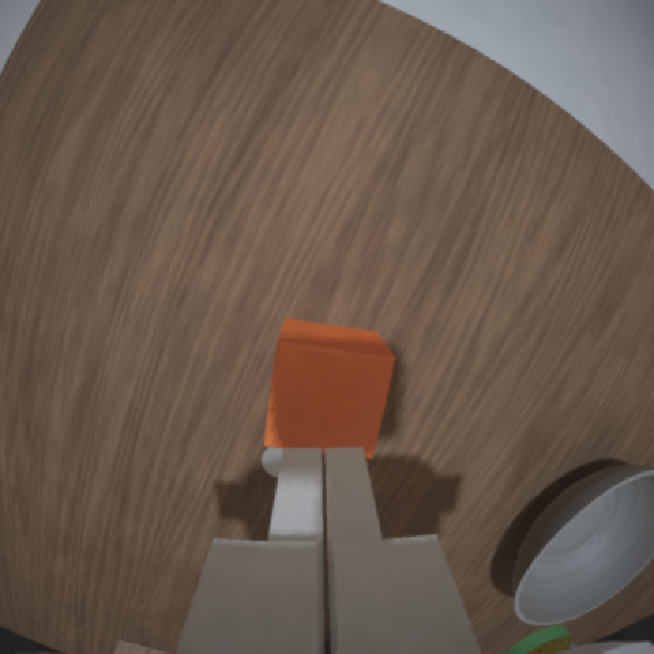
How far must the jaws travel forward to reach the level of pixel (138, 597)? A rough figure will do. 6 cm
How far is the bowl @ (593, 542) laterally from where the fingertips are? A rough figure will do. Right 19 cm
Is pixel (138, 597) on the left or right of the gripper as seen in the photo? Left
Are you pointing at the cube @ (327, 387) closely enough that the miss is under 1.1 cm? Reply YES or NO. NO
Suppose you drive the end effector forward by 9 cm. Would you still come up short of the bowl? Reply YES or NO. NO
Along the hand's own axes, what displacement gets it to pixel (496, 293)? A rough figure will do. Right 8 cm, up 5 cm, forward 6 cm
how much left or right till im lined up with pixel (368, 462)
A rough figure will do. Right 2 cm
